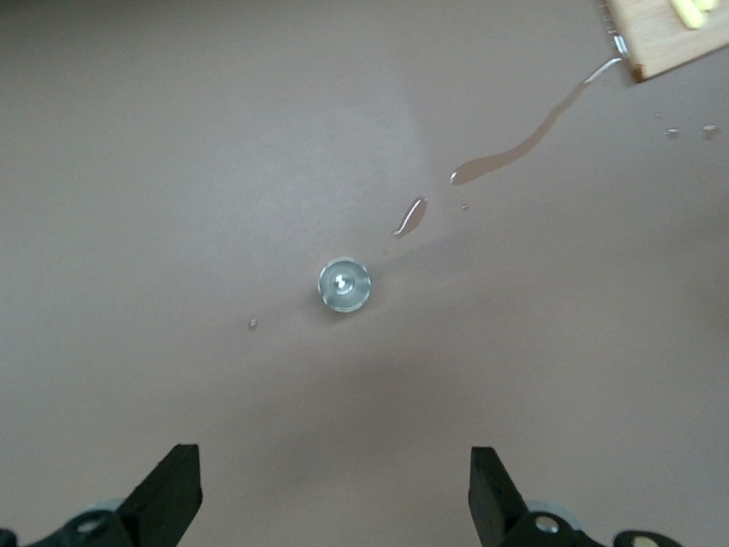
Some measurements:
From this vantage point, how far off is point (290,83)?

Point (290,83) sits about 51.7 cm away.

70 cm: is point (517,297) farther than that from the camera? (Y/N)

N

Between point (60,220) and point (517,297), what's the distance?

About 52.7 cm apart.

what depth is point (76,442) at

Around 50.5 cm.

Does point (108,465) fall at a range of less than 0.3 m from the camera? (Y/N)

N

